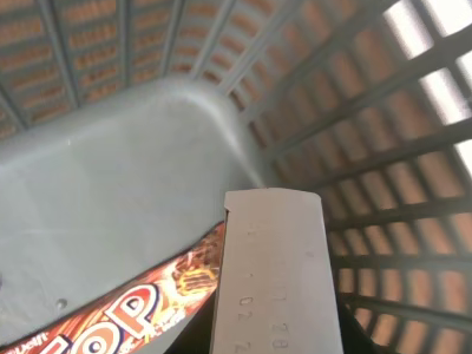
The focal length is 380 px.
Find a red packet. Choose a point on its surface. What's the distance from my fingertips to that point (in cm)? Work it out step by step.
Where the fingertips would meet: at (266, 304), depth ≈ 9.5 cm
Red packet: at (79, 346), depth ≈ 24.0 cm
Ahead = object depth - fingertip depth = 24.0 - 9.5 = 14.5 cm
Right of the fingertips ≈ -12.0 cm
Down from the fingertips ≈ 7.8 cm
Distance = √(ahead² + right² + down²) = √(14.5² + (-12.0)² + 7.8²) = 20.4 cm
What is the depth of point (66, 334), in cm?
24.0
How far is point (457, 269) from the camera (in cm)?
21.2
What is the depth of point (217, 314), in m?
0.075
